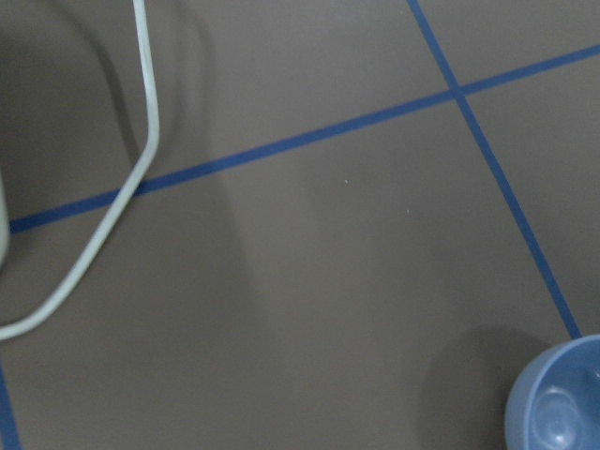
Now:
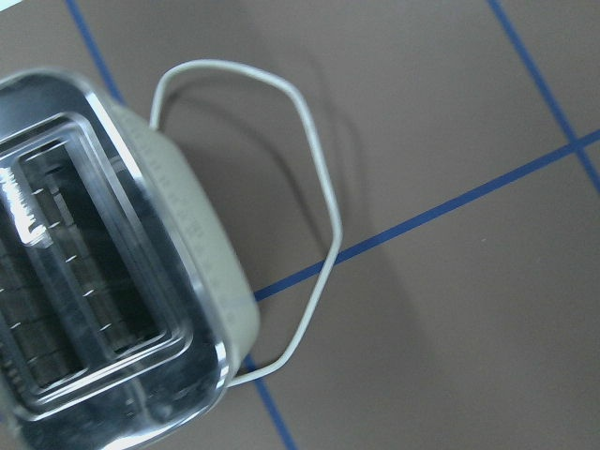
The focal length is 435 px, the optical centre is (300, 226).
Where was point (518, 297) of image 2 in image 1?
[280, 299]
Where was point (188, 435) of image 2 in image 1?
out of view
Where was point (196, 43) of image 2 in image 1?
out of view
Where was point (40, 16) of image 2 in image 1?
out of view
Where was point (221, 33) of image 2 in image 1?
out of view
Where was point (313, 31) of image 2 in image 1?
out of view
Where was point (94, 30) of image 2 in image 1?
out of view
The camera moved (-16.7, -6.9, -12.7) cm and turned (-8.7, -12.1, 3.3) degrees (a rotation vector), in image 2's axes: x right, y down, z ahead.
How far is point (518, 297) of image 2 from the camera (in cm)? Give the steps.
Same point in image 1: (280, 299)
Lens distortion: small
Without the rotation = (280, 299) rotated by (8.7, 12.1, -3.3) degrees = (375, 231)
Disparity in x = 375 - 518 = -143 px
Pixels from centre = 375 - 300 = 75 px
Depth = (focal length * move right - pixels from centre * move ahead) / disparity = (435 * (-16.7) - 75 * (-12.7)) / (-143) = (-7264.5 - (-952.5)) / (-143) = -6312 / (-143) = 44.1 cm
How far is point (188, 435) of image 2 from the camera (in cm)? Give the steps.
Same point in image 1: out of view, so can't triangulate
Depth ≈ 44.2 cm
